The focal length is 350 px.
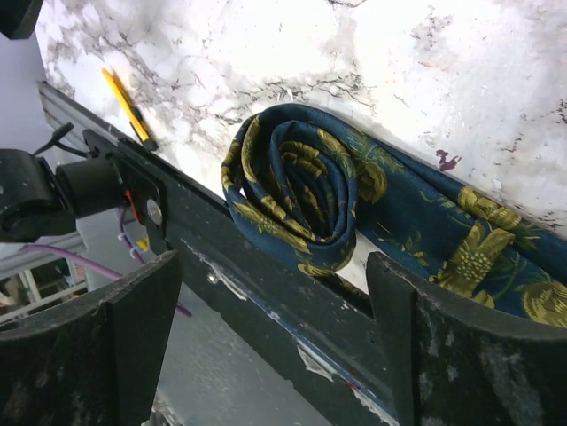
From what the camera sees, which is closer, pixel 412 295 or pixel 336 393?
pixel 412 295

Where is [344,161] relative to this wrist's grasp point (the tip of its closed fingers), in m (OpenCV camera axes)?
(0.034, -0.045, 0.018)

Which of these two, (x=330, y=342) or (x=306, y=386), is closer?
(x=330, y=342)

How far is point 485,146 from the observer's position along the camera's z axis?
139 mm

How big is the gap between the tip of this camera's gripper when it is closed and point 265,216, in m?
0.027

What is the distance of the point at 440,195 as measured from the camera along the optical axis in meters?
0.147

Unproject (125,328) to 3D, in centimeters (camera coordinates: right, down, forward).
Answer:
(-4.6, 3.2, 9.9)

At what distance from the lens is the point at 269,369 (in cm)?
32.2

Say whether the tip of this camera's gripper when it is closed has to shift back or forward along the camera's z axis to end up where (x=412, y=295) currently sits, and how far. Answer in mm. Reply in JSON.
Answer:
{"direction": "back", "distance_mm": 54}

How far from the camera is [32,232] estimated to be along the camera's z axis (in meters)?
0.336

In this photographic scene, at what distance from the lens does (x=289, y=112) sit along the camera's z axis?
0.185 meters

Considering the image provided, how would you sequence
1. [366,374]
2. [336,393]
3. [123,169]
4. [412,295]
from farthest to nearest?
[123,169]
[336,393]
[366,374]
[412,295]

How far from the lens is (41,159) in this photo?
1.207 feet

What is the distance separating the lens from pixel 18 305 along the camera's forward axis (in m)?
2.182

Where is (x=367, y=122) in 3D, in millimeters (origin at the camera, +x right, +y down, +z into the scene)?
(40, -46, 172)

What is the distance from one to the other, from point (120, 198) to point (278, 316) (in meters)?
0.244

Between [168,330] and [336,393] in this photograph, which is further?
[336,393]

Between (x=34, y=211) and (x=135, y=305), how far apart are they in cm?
29.3

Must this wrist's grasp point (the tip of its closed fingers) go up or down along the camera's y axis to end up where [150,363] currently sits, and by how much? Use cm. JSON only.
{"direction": "down", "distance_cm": 3.0}

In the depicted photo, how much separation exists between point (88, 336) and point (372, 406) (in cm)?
21.4

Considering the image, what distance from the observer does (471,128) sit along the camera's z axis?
140 mm

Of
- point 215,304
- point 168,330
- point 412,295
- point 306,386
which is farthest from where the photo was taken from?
point 215,304

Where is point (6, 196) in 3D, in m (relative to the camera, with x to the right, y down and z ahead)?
(-0.251, -0.017, 0.308)

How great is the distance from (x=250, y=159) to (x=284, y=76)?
58 mm

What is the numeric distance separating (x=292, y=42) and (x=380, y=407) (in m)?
0.235

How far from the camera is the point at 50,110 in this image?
558 mm

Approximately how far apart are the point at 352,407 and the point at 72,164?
1.202 feet
